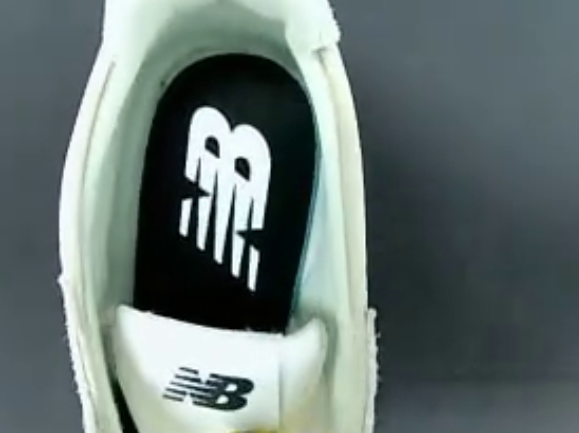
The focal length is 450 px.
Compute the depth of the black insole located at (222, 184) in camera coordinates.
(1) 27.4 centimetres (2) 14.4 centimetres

(2)

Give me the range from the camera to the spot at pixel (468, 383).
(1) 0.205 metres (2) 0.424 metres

(1)

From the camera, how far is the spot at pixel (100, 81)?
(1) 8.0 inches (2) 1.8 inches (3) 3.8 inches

(3)

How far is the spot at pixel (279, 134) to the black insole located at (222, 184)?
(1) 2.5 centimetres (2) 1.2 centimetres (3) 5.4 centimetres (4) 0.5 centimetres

(1)

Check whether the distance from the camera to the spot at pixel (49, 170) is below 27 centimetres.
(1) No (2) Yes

(2)

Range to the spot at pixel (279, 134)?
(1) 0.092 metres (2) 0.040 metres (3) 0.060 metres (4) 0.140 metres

(4)

